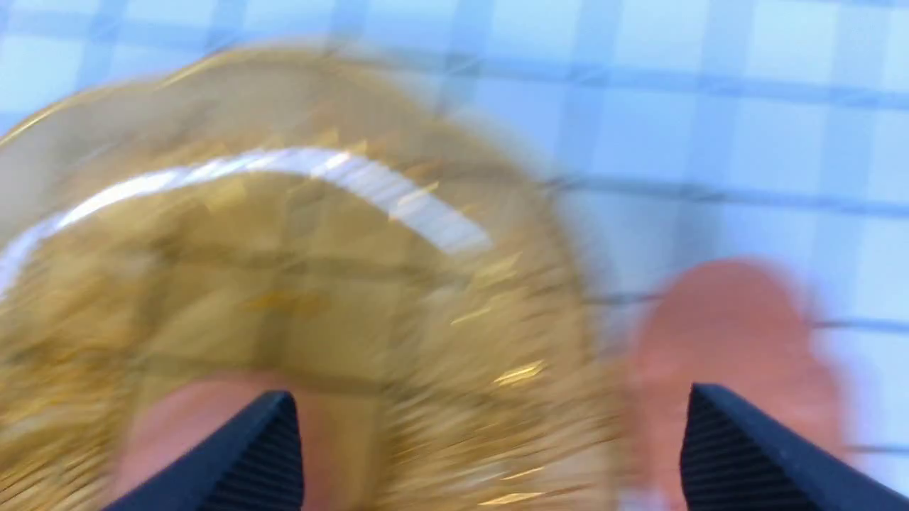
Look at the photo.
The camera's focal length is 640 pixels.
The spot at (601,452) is 0 mm above the table.
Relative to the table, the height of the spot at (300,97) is 18 mm.
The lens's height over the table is 227 mm.
